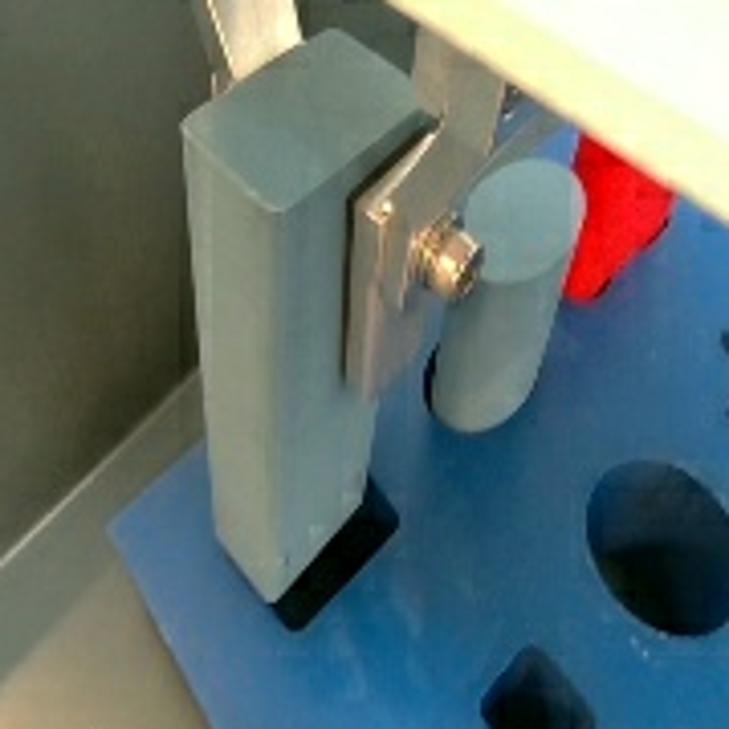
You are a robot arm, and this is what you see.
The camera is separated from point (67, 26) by 0.21 m.
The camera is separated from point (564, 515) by 0.19 m.
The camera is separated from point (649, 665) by 0.17 m.
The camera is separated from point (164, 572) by 0.18 m.
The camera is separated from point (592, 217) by 0.21 m.
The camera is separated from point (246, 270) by 0.11 m.
